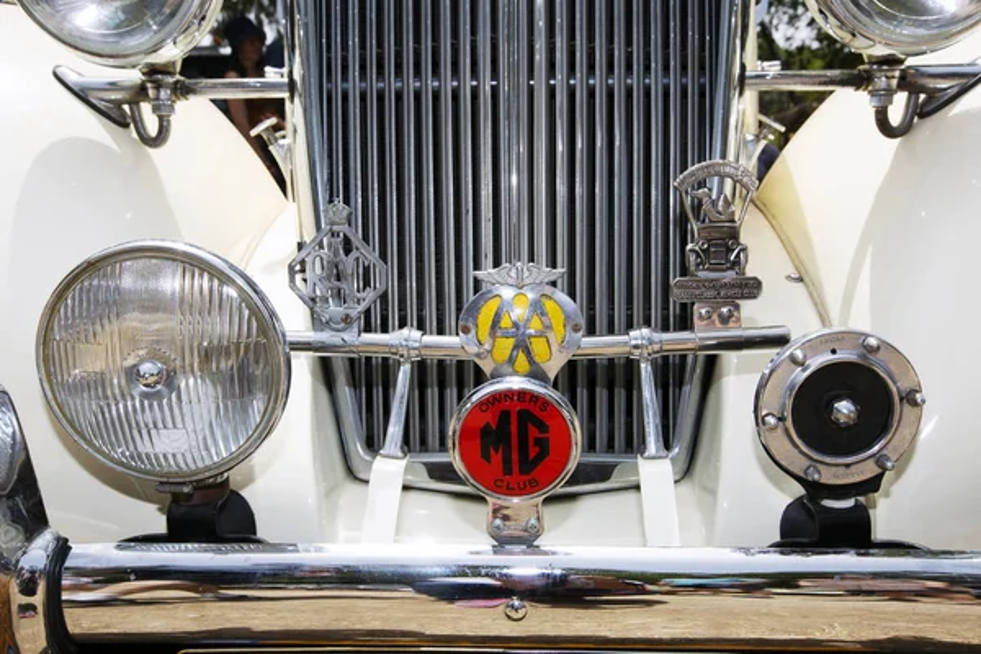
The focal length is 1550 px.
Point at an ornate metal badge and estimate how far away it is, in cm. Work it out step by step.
Position in the image: (716, 234)
Endpoints: (715, 301), (718, 162)
Size in pixels = sqrt((718 - 715)**2 + (301 - 162)**2) = 139 px
Actual size ~ 11.2 cm
Distance from the camera = focal length * actual size / size in pixels = 1550 * 11.2 / 139 = 124.9 cm
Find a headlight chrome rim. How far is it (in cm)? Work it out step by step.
Position in the image: (224, 277)
Endpoints: (58, 286), (283, 407)
Size in pixels = sqrt((283 - 58)**2 + (407 - 286)**2) = 255 px
Actual size ~ 19.0 cm
Distance from the camera = focal length * actual size / size in pixels = 1550 * 19.0 / 255 = 115.5 cm
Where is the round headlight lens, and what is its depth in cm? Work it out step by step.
Position in the image: (162, 360)
Endpoints: (51, 301), (277, 419)
Size in pixels = sqrt((277 - 51)**2 + (419 - 301)**2) = 255 px
Actual size ~ 19.0 cm
Distance from the camera = focal length * actual size / size in pixels = 1550 * 19.0 / 255 = 115.5 cm
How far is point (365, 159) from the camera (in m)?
1.511
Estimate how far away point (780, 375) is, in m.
1.158
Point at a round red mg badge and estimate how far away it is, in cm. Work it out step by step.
Position in the image: (514, 438)
Endpoints: (450, 437), (579, 440)
Size in pixels = sqrt((579 - 450)**2 + (440 - 437)**2) = 129 px
Actual size ~ 9.6 cm
Distance from the camera = focal length * actual size / size in pixels = 1550 * 9.6 / 129 = 115.3 cm
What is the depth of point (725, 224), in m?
1.250
